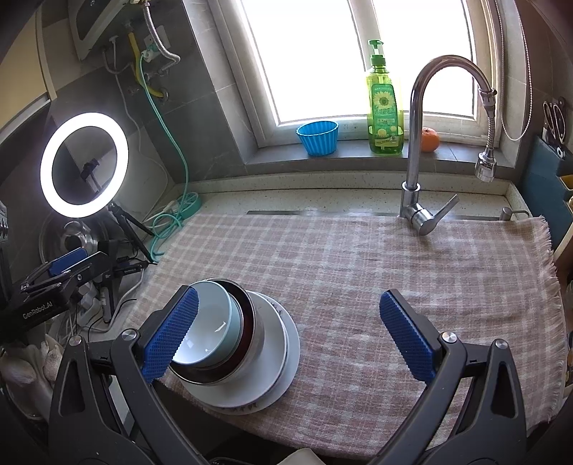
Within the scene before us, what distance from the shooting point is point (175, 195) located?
777mm

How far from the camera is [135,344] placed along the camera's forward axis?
6.3 cm

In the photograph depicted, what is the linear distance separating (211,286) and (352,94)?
58.8cm

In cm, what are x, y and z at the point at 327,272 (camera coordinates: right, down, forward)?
(6.7, 7.6, 36.2)

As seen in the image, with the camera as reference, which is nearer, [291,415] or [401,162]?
[291,415]

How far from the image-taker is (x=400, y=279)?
313mm

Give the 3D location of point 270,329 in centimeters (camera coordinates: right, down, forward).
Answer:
(-2.2, 13.5, 26.7)

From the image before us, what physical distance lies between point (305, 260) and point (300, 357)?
174mm

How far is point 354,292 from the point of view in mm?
323

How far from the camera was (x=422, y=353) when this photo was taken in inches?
2.54

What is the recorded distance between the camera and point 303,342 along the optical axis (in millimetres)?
285

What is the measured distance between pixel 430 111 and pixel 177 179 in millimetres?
914

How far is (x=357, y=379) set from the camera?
22.8cm

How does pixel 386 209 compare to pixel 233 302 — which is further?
pixel 386 209

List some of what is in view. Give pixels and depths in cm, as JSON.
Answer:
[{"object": "green soap bottle", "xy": [384, 107], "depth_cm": 40.1}, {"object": "pale bowl", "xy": [208, 329], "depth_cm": 21.4}, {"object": "blue cup", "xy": [318, 138], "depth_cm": 50.5}, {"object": "orange", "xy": [429, 140], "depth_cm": 42.2}, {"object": "plates", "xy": [283, 354], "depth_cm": 23.1}, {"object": "metal bowl", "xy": [251, 326], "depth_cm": 22.6}]

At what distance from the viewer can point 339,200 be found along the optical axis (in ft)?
1.78

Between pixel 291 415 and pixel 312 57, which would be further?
pixel 312 57

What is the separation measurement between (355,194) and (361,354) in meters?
0.40
